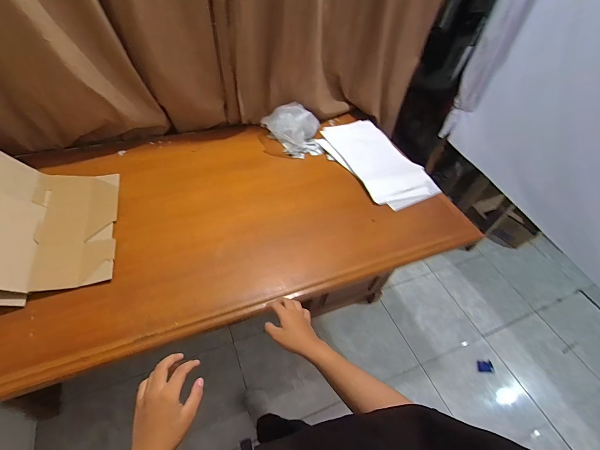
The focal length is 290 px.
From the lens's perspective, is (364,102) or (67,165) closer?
(67,165)

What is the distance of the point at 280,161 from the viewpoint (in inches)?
42.64

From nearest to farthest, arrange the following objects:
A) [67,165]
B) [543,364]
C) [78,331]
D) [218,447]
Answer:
[78,331] < [67,165] < [218,447] < [543,364]

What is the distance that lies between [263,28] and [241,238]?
26.06 inches

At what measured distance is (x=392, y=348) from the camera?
4.565 ft

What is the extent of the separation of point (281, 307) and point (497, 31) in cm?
109.1

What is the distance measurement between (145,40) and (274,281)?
782 mm

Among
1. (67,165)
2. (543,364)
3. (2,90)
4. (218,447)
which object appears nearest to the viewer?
(2,90)

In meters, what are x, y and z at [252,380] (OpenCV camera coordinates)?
(-0.213, 0.694, 1.275)

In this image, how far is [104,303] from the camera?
2.151ft

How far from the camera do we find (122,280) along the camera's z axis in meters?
0.699

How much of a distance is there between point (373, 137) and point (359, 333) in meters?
0.899

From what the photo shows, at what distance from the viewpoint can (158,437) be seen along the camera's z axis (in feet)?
1.195

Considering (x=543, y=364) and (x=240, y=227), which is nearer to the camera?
(x=240, y=227)

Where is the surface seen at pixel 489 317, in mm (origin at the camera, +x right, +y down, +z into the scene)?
(908, 449, 1468)

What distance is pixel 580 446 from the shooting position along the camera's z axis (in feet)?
3.805

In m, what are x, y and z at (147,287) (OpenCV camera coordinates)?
(-0.380, 0.156, 0.700)

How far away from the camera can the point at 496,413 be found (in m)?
1.210

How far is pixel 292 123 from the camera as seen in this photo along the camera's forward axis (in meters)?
1.061

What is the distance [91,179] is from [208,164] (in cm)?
36.7

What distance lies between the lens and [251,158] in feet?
3.547

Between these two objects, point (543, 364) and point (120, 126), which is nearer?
point (120, 126)

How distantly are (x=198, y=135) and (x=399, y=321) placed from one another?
126.8 cm
